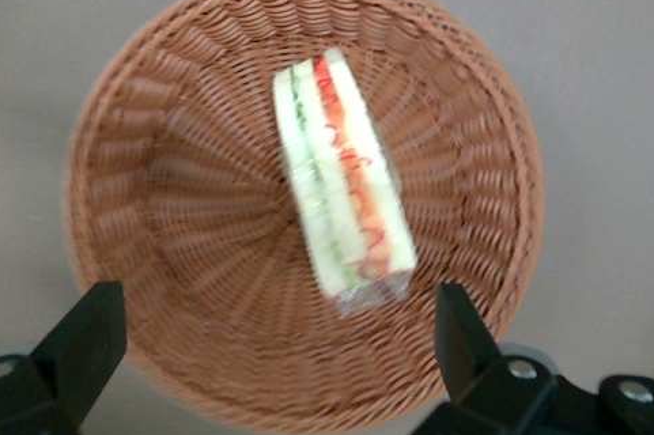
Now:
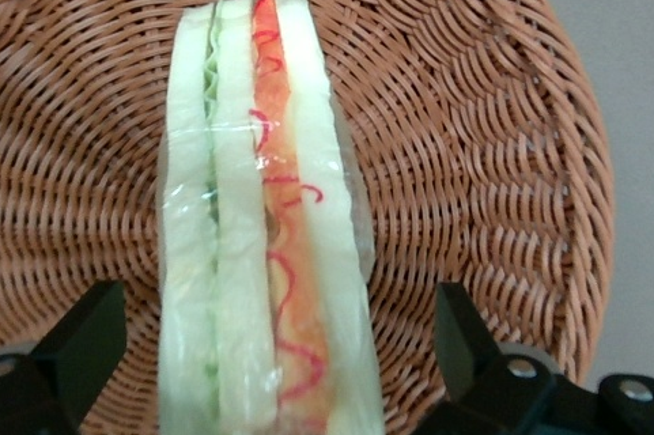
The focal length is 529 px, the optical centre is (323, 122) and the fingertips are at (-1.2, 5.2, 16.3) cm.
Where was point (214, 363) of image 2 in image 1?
[333, 240]
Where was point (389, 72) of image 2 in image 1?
[397, 89]
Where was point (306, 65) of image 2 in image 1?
[351, 96]
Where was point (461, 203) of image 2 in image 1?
[455, 162]
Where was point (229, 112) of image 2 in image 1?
[313, 127]
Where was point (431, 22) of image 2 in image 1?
[418, 56]
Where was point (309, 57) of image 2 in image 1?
[351, 91]
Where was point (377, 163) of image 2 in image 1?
[398, 145]
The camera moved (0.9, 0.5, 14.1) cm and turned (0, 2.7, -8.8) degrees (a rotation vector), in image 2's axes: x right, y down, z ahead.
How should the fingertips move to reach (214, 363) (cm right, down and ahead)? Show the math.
Same point in image 1: (333, 240)
Lens distortion: small
Without the rotation = (333, 240) rotated by (0, -2.7, 8.8) degrees = (290, 238)
Shift in y = 238 - 363 = -125 px
Pixels from centre = 238 - 122 = 116 px
Depth = (focal length × move down - pixels from centre × move ahead) / shift = (529 × 0.5 - 116 × 14.1) / (-125) = (264.5 - 1635.6) / (-125) = -1371.1 / (-125) = 11.0 cm
Right of the camera = (x - centre x) × depth / focal length = (214 - 323) × 11.0 / 529 = -2.3 cm
Down from the camera = (y - centre y) × depth / focal length = (363 - 122) × 11.0 / 529 = 5.0 cm
From the fingertips = (right, down, depth) - fingertips = (-2.3, 5.0, 11.0) - (-1.2, 5.2, 16.3) = (-1.1, -0.2, -5.3) cm
Between the fingers? no
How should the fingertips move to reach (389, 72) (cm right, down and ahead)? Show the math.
Same point in image 1: (397, 89)
Lens distortion: small
Without the rotation = (397, 89) rotated by (0, -2.7, 8.8) degrees = (376, 99)
Shift in y = 99 - 72 = 27 px
Pixels from centre = 99 - 122 = -23 px
Depth = (focal length × move down - pixels from centre × move ahead) / shift = (529 × 0.5 - (-23) × 14.1) / 27 = (264.5 - (-324.3)) / 27 = 588.8 / 27 = 21.8 cm
Right of the camera = (x - centre x) × depth / focal length = (389 - 323) × 21.8 / 529 = 2.7 cm
Down from the camera = (y - centre y) × depth / focal length = (72 - 122) × 21.8 / 529 = -2.1 cm
From the fingertips = (right, down, depth) - fingertips = (2.7, -2.1, 21.8) - (-1.2, 5.2, 16.3) = (3.9, -7.3, 5.5) cm
Between the fingers? no
